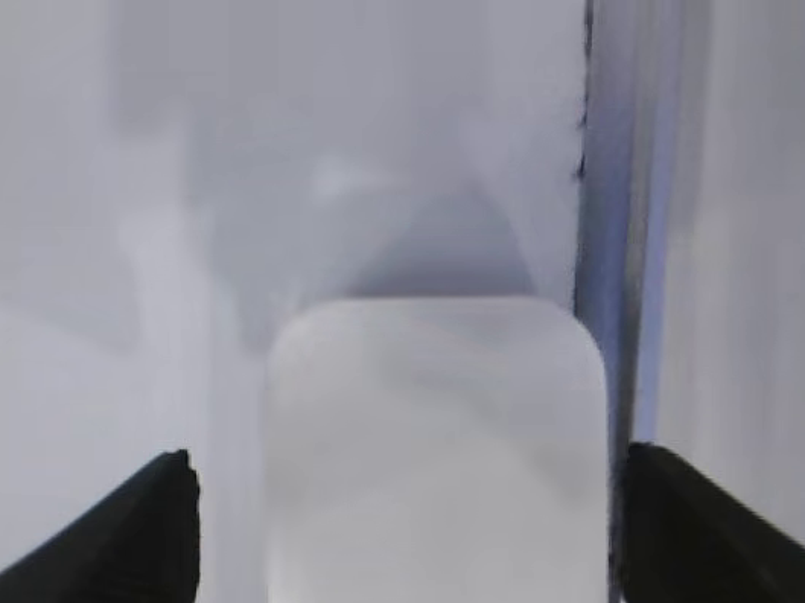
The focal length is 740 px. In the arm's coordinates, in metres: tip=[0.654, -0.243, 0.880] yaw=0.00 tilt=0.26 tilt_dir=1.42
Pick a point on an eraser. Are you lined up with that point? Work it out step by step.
Eraser: at (432, 518)
Going straight down, the gripper lands at: (401, 456)
Error right in the image ~ 0.006 m
Error up in the image ~ -0.012 m
Image right, in the arm's axes = (cos(yaw), sin(yaw)) = (cos(0.00), sin(0.00)) = (1.000, 0.000)
Image up, in the arm's axes = (-sin(yaw), cos(yaw)) = (0.000, 1.000)
Move = error right * image right + error up * image up = 0.006 * (1.000, 0.000) + (-0.012) * (0.000, 1.000) = (0.006, -0.012) m
Target = tip + move = (0.654, -0.243) + (0.006, -0.012) = (0.660, -0.255) m
Distance to move = sqrt(0.006**2 + (-0.012)**2) = 0.013 m
Lined up (within 0.02 m)? 0.013 < 0.02, so yes
